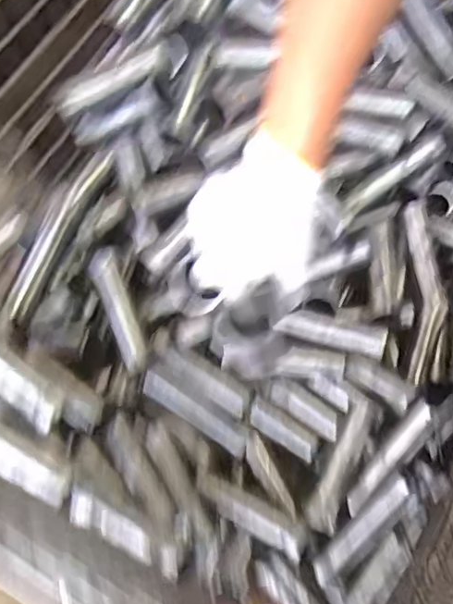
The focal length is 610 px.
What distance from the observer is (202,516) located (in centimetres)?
85.4

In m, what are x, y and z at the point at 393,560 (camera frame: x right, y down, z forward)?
(0.229, 0.354, 0.809)

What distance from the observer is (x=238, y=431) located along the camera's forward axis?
93.4 centimetres

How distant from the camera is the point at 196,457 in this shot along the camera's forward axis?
91.4 centimetres

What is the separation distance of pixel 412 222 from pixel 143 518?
62.3cm

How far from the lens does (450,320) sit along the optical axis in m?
1.002

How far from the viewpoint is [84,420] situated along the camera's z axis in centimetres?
83.6

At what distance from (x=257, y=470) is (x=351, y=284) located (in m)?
0.409

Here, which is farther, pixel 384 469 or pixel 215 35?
pixel 215 35

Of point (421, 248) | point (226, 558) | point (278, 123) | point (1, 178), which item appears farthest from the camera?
point (421, 248)

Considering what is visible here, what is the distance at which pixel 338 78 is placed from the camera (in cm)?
42.8

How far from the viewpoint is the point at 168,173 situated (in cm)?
93.9

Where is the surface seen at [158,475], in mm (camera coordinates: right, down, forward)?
(-97, 249, 866)

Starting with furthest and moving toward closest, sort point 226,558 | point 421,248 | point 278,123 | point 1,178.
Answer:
1. point 421,248
2. point 1,178
3. point 226,558
4. point 278,123

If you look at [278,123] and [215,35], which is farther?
[215,35]

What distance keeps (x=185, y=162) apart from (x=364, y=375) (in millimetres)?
427

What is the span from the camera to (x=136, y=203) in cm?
91.3

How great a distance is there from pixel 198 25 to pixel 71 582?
0.850m

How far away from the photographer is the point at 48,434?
780 mm

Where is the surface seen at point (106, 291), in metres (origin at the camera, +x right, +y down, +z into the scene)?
(-0.172, -0.013, 0.893)

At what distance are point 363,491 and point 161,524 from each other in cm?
30.6

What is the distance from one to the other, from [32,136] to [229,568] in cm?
66.6
